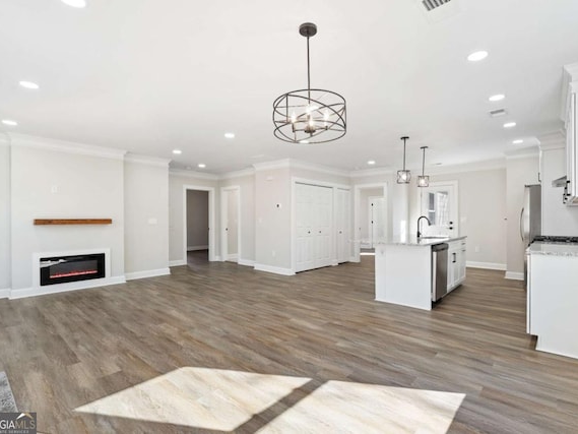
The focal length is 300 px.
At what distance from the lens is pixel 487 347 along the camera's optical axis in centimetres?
290

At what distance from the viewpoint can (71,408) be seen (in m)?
2.06

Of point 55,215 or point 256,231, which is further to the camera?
point 256,231

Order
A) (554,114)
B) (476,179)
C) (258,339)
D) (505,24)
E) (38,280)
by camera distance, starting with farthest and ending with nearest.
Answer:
1. (476,179)
2. (38,280)
3. (554,114)
4. (258,339)
5. (505,24)

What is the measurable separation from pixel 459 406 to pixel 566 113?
359 centimetres

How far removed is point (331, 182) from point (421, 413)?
6.43 metres

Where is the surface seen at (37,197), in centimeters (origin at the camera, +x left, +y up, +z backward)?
(427, 33, -517)

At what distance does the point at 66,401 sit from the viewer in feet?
6.99

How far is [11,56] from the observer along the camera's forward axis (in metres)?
2.59

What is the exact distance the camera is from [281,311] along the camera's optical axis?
4117 mm

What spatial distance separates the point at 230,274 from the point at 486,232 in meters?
6.22

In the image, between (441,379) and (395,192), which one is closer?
(441,379)

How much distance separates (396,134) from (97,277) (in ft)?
19.7

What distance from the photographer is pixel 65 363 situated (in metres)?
2.70

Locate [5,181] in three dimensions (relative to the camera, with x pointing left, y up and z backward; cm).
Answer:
(467, 59, -504)

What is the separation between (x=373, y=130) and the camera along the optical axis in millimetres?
4631

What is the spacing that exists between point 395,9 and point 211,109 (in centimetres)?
246

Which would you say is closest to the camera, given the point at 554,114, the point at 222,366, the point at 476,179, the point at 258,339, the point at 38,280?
the point at 222,366

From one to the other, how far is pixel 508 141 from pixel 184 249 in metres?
7.86

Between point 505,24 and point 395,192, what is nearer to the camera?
point 505,24

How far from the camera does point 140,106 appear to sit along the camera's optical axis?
367 cm

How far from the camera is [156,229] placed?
22.2 ft

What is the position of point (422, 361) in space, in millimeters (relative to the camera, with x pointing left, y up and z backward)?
(-1195, -1294, -2637)
